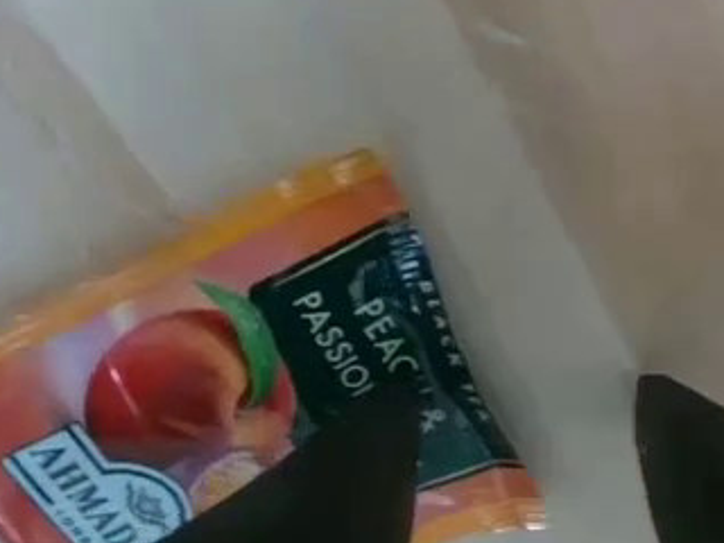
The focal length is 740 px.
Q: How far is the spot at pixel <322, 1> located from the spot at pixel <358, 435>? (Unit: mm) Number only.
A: 52
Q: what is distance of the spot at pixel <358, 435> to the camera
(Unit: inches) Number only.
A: 3.3
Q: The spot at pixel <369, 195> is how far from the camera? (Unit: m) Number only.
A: 0.097
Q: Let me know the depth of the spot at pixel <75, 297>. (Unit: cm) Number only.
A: 10.4
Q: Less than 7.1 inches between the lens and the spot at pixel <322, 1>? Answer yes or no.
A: Yes
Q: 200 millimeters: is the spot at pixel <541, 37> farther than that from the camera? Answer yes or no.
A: No
